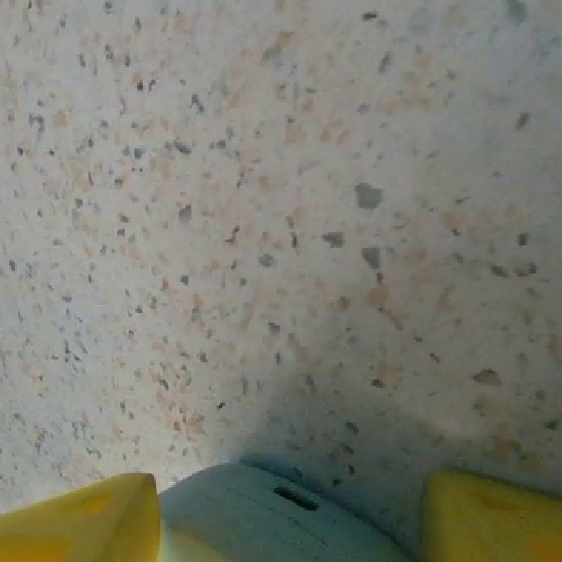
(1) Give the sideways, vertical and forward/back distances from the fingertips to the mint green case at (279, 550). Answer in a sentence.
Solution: Reaching the mint green case at (279, 550) means the fingers travel 2 millimetres to the left, 6 millimetres down and 4 millimetres back.
